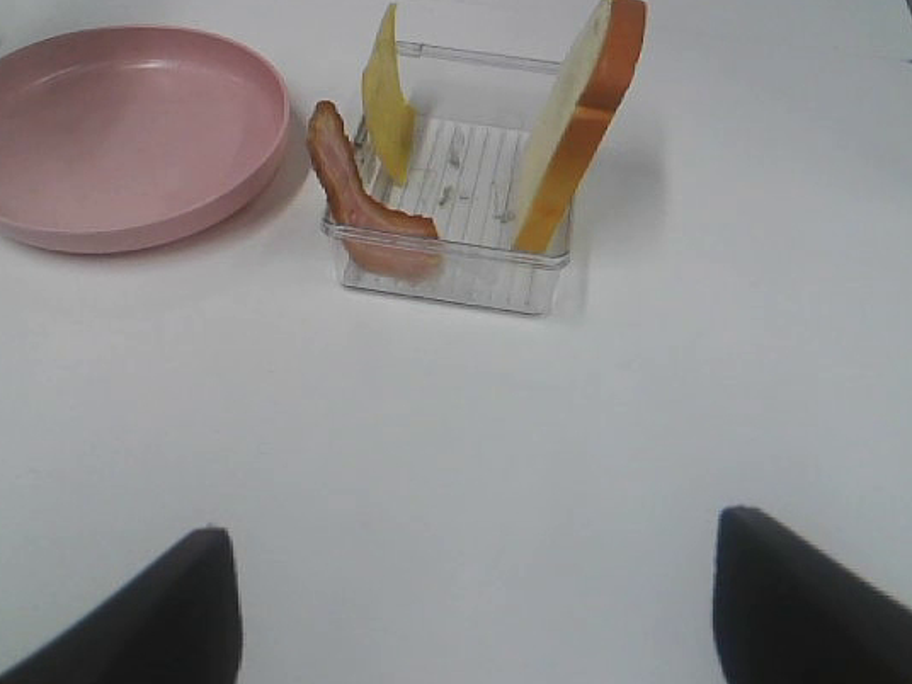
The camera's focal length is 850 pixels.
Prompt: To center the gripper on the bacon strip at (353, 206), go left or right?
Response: Left

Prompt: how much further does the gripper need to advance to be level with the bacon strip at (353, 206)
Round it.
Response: 35 cm

